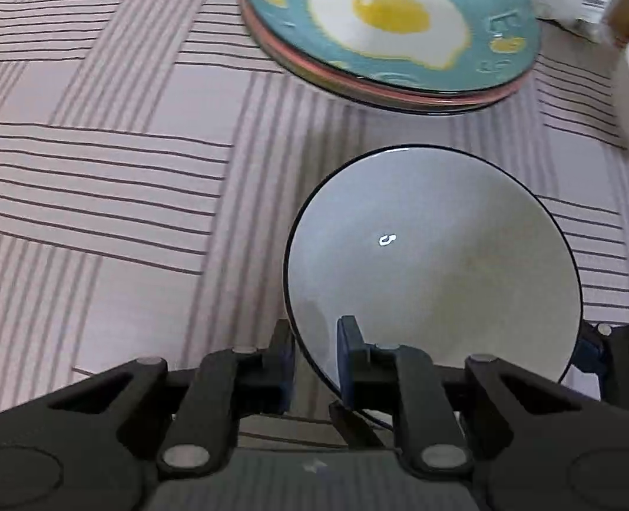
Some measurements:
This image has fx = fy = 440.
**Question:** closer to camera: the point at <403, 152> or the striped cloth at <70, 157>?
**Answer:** the point at <403, 152>

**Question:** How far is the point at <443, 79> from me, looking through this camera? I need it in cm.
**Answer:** 24.6 centimeters

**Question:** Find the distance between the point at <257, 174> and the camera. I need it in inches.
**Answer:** 9.5 inches

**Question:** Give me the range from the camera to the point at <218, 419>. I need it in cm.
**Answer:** 7.2 centimeters

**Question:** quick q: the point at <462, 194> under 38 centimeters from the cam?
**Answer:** yes

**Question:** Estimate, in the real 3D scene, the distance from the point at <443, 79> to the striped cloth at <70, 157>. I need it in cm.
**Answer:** 23.2 centimeters

